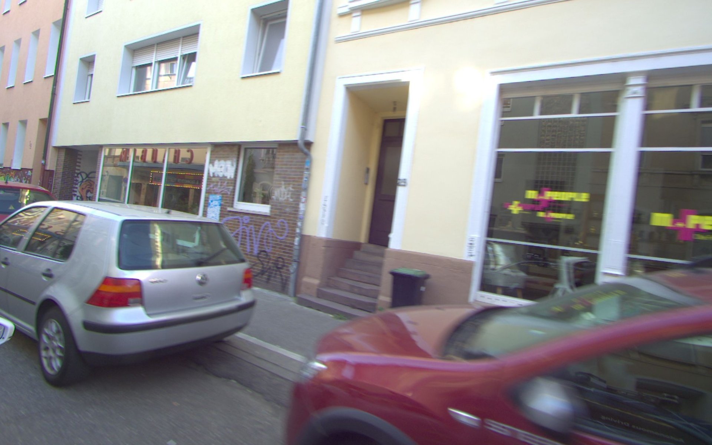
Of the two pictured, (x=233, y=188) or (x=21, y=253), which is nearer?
(x=21, y=253)

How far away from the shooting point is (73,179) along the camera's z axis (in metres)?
12.6

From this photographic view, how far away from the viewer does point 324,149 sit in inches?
263

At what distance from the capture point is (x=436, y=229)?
18.1 ft

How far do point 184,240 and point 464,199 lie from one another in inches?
148

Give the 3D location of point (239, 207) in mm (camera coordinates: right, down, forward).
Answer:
(-2565, -511, 7906)

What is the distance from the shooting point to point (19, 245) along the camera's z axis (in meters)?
3.46

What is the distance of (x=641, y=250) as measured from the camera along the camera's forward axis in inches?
315

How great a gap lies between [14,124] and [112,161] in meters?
7.28

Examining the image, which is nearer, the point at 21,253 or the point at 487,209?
the point at 21,253

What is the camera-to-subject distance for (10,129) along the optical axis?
1472 centimetres

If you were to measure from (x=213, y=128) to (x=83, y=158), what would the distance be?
7.91 metres

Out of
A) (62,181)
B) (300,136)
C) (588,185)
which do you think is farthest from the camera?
(62,181)

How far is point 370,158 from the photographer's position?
298 inches

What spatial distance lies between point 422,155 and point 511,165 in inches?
195

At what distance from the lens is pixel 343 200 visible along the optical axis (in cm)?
689

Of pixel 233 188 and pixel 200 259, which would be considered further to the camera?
pixel 233 188

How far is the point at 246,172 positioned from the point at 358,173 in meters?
2.74

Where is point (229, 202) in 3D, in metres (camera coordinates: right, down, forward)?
(-2.76, -0.61, 7.87)

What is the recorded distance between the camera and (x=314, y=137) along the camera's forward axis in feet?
22.4

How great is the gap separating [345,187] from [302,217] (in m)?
0.97

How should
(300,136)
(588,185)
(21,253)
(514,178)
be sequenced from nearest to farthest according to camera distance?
(21,253) < (300,136) < (588,185) < (514,178)

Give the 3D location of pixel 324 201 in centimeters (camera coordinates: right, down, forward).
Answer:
(-60, -54, 662)
